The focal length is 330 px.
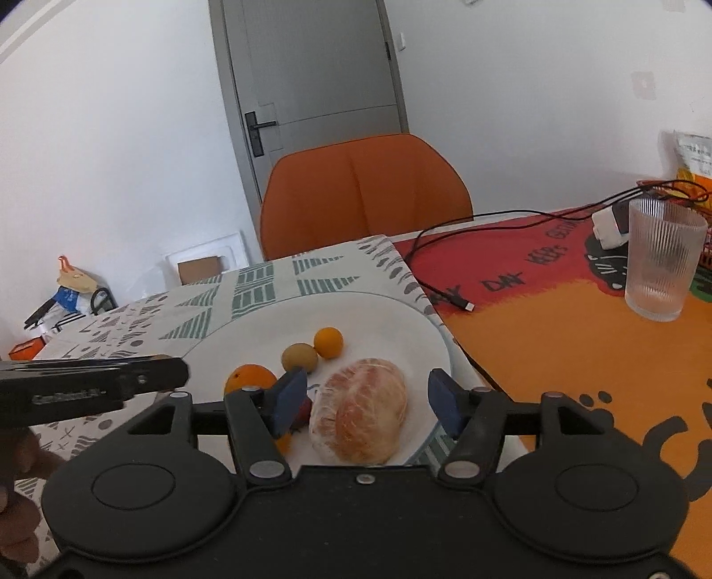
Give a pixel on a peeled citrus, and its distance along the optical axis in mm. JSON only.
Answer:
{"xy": [360, 409], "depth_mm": 174}

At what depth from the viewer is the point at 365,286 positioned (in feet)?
1.22

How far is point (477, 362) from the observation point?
24.1 cm

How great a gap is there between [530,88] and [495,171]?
1.114 ft

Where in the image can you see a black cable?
(444, 294)

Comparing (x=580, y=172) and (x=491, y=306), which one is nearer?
(x=491, y=306)

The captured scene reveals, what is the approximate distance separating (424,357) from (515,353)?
8.8 centimetres

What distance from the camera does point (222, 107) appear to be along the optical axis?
133.2 centimetres

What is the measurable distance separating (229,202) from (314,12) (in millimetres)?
1103

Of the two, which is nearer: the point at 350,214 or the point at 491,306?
the point at 491,306

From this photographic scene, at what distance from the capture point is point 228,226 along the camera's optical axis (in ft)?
5.21

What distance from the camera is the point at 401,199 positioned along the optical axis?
0.75 metres

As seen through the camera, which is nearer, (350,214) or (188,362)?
(188,362)

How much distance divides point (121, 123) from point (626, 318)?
2.03 meters

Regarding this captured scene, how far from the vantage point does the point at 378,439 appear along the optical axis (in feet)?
0.54

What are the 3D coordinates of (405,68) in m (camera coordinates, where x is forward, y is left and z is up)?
(1.340, -0.192, 1.102)

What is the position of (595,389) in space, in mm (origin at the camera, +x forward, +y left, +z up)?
(186, -162, -67)

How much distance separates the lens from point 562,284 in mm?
314

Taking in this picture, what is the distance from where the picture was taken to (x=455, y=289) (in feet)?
1.14
